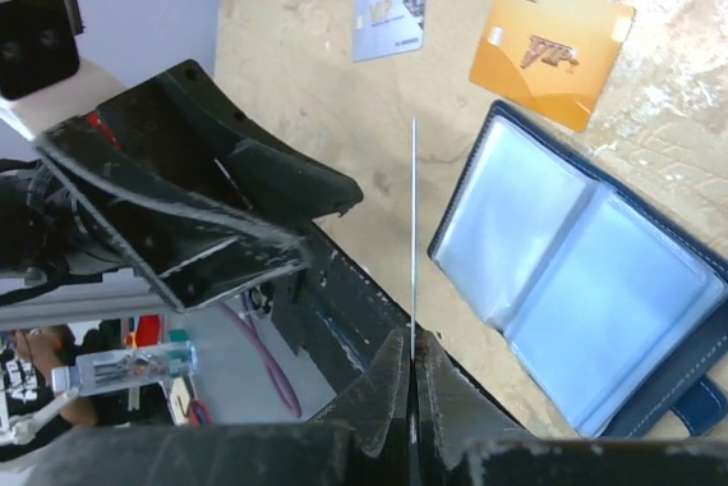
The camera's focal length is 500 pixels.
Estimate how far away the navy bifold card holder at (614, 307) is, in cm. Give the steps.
Actual size ≈ 15.7 cm
Edge pixels: (452, 199), (727, 400)
Size in the image = √((727 − 452)² + (400 − 199)²) = 341 px
Distance from the camera = focal length × actual size ÷ size in the image = 500 × 15.7 ÷ 341 = 23.0 cm
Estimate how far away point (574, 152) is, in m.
0.230
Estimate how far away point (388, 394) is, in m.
0.093
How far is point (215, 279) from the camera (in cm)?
24.7
